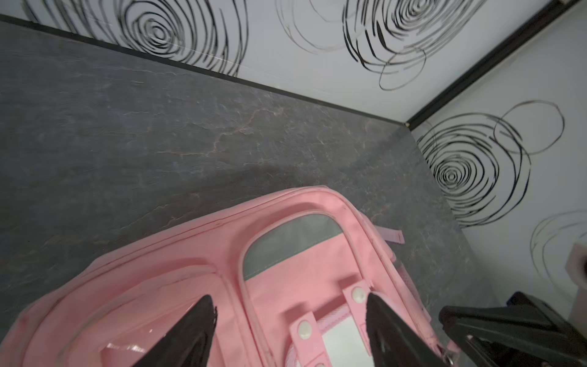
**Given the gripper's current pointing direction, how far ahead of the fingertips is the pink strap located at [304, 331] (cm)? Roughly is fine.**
4 cm

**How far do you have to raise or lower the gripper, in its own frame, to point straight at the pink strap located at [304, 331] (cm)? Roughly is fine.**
10 cm down

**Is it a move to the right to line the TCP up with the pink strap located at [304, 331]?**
yes

